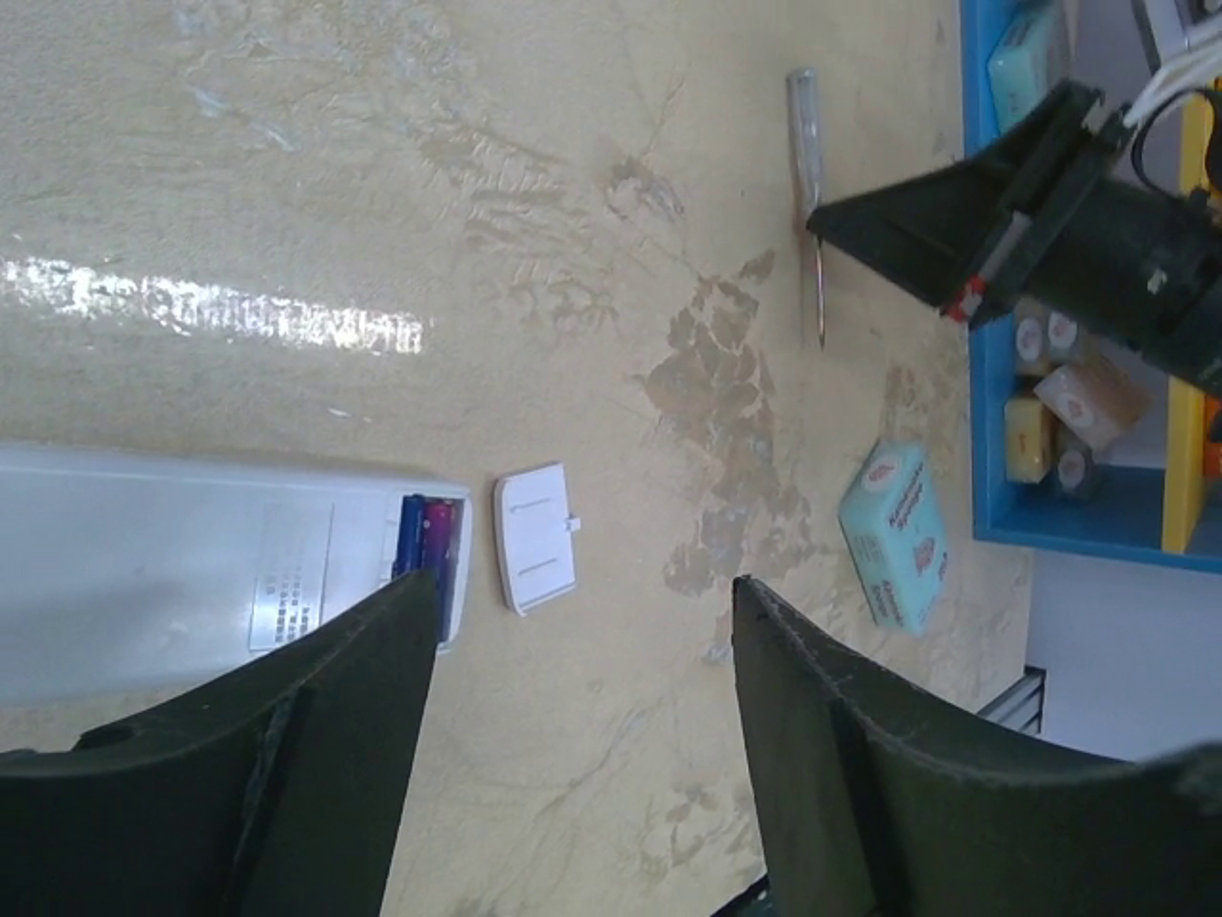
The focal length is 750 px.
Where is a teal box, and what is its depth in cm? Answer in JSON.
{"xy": [892, 526], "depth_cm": 43.4}
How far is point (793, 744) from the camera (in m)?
0.097
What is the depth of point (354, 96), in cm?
21.0
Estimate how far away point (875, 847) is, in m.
0.068
